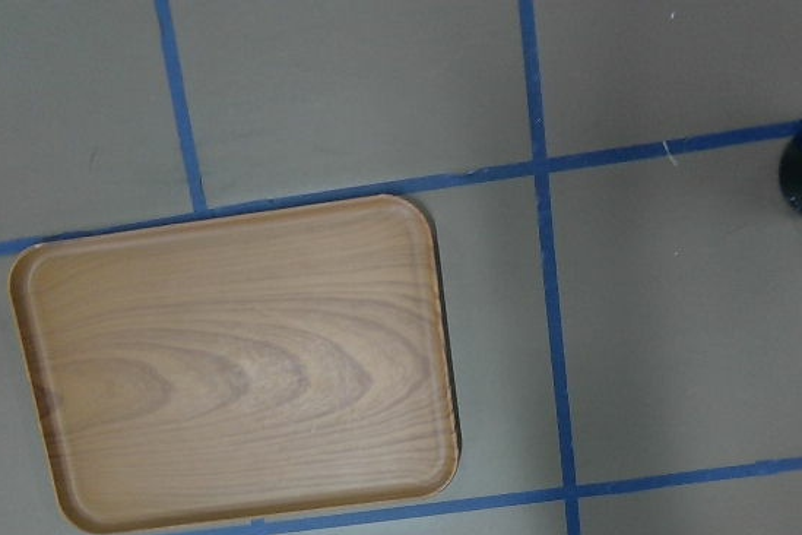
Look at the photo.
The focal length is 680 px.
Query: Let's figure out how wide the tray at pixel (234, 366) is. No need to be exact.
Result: About 31 cm
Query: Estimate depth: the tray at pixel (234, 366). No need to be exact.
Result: About 50 cm
